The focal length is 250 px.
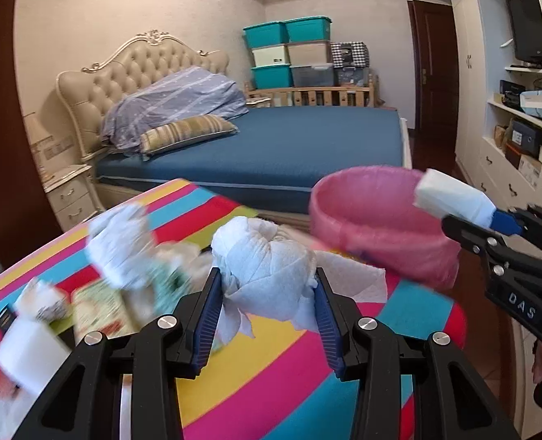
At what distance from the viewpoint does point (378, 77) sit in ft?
10.266

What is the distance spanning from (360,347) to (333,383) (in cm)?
12.3

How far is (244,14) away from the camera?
9.279 feet

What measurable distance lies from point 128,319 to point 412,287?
0.267 m

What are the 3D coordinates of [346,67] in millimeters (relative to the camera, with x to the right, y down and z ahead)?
(933, -1854, 2578)

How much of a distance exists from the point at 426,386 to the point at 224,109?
7.082 feet

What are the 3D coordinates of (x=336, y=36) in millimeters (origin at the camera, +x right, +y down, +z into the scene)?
(1031, -2810, 3042)

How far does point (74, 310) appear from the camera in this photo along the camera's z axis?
16.9cm

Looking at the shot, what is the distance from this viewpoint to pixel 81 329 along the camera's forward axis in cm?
15.1

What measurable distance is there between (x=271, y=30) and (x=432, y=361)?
12.027ft

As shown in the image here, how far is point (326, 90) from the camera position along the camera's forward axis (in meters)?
2.827

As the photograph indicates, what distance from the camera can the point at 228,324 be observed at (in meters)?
0.120

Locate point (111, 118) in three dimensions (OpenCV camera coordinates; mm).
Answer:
(-1079, -681, 1356)

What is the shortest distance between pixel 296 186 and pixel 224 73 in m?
2.543

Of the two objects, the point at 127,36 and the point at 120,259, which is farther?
the point at 127,36

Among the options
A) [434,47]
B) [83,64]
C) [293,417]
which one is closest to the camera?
[293,417]

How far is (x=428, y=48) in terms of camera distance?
2.342 meters

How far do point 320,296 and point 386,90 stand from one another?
13.328ft

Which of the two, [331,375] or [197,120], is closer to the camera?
[331,375]

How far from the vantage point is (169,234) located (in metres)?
0.357

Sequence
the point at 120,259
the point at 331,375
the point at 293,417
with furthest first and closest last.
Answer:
the point at 120,259
the point at 331,375
the point at 293,417

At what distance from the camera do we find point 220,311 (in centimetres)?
10.5

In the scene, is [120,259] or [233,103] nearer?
[120,259]
